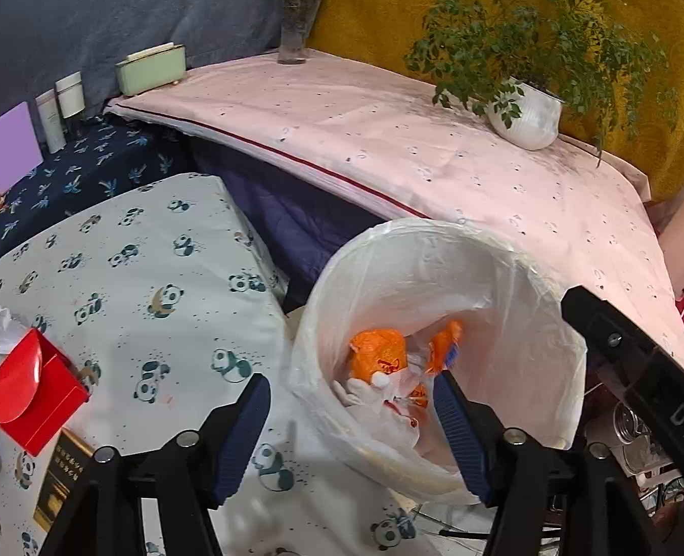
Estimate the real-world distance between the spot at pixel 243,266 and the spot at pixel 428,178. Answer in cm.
Close to 23.3 centimeters.
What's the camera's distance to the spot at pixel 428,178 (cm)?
About 34.9 centimeters.
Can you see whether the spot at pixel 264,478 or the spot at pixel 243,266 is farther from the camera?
It would be the spot at pixel 243,266.
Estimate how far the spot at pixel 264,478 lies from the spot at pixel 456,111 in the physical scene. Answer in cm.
My estimate is 74.5 centimeters.
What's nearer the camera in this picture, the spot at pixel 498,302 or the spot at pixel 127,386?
The closer one is the spot at pixel 127,386.
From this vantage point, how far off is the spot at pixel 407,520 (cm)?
15.6 centimeters from the camera.
